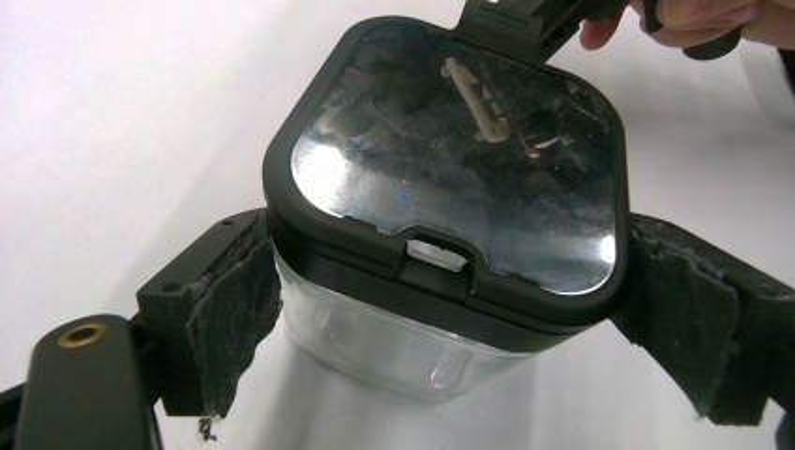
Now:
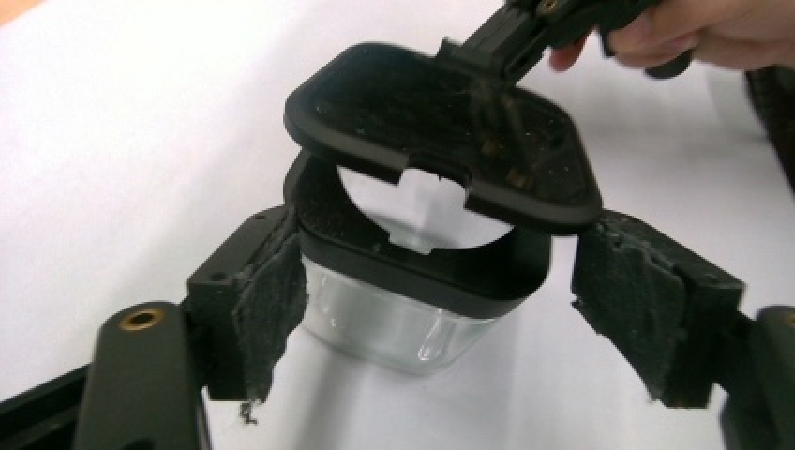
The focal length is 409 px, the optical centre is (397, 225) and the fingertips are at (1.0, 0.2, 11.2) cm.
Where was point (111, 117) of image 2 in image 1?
[78, 98]
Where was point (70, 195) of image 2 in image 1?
[25, 189]
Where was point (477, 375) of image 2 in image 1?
[498, 401]
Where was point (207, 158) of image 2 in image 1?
[189, 146]
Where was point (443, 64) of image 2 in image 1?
[466, 39]
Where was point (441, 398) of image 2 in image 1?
[459, 427]
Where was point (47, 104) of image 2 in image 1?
[3, 81]
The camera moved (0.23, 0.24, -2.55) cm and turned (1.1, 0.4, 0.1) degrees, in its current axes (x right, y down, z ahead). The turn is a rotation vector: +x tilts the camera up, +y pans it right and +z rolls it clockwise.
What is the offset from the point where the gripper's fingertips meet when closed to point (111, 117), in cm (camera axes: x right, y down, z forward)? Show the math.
Same point in image 1: (78, 98)
Lens distortion: small
Corrected for the turn = (78, 98) rotated by (-1.1, -0.4, -0.1) degrees = (75, 106)
Disparity in x = 75 - 111 = -36 px
Pixels from centre = 75 - 397 = -322 px
Depth = (focal length · move right - pixels from centre · move ahead) / disparity = (409 · 0.23 - (-322) · (-2.55)) / (-36) = (94.07 - 821.1) / (-36) = -727.03 / (-36) = 20.2 cm
Right of the camera ≈ -14.3 cm
Down from the camera ≈ -5.4 cm
From the fingertips = (right, down, depth) - fingertips = (-14.3, -5.4, 20.2) - (1.0, 0.2, 11.2) = (-15.3, -5.6, 9.0) cm
Between the fingers? no
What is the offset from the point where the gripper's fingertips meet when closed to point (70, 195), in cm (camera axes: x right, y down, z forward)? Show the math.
Same point in image 1: (25, 189)
Lens distortion: small
Corrected for the turn = (25, 189) rotated by (-1.1, -0.4, -0.1) degrees = (20, 197)
Disparity in x = 20 - 70 = -50 px
Pixels from centre = 20 - 397 = -377 px
Depth = (focal length · move right - pixels from centre · move ahead) / disparity = (409 · 0.23 - (-377) · (-2.55)) / (-50) = (94.07 - 961.35) / (-50) = -867.28 / (-50) = 17.3 cm
Right of the camera ≈ -14.0 cm
Down from the camera ≈ -1.3 cm
From the fingertips = (right, down, depth) - fingertips = (-14.0, -1.3, 17.3) - (1.0, 0.2, 11.2) = (-15.0, -1.5, 6.1) cm
Between the fingers? no
